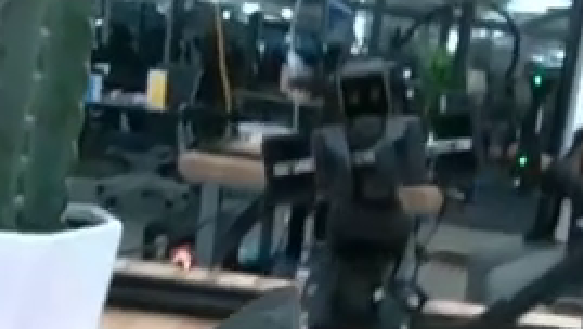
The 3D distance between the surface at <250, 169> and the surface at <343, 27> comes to 8 feet.
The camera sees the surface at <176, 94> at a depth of 14 feet.
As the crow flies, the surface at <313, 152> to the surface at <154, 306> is 1 foot.
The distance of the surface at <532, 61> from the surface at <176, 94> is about 8 feet.
